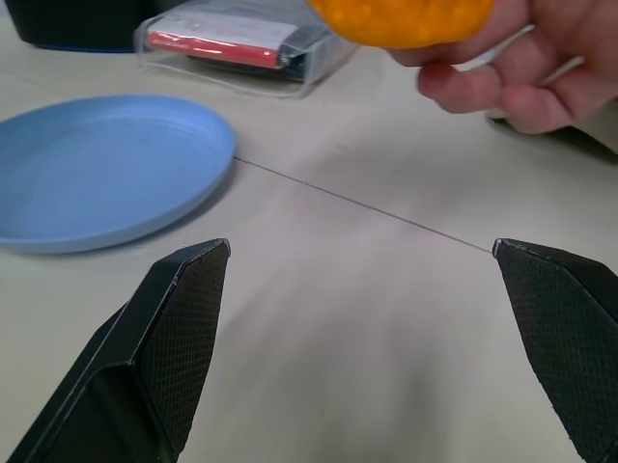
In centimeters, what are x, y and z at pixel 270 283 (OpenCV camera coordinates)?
(-1.8, 2.9, 21.2)

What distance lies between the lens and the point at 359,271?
0.729 feet

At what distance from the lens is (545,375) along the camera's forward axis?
0.080 metres

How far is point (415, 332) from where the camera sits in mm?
189

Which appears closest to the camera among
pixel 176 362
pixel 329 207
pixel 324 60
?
pixel 176 362

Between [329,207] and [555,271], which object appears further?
[329,207]

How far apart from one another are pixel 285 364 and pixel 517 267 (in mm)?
114

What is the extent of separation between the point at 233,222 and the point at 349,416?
0.459 ft

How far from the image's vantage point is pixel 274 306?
0.654ft

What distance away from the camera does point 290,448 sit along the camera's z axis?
14.4 centimetres

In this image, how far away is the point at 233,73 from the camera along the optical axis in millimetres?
454

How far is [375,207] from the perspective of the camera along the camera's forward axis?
27.2 centimetres

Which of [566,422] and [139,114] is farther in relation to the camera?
[139,114]

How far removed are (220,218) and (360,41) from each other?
6.14 inches

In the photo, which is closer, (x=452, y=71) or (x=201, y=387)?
(x=201, y=387)

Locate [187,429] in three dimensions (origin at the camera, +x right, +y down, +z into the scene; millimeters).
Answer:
(-22, 38, 72)

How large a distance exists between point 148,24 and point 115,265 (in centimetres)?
32.8

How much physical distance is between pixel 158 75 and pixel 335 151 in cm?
26.4

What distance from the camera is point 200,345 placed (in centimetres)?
8.0

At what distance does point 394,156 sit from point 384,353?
19.4 centimetres

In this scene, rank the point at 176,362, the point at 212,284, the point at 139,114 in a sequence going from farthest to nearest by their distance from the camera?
the point at 139,114 → the point at 212,284 → the point at 176,362

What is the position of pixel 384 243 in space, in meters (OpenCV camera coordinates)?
(0.051, 0.008, 0.243)

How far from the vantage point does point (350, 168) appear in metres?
0.309
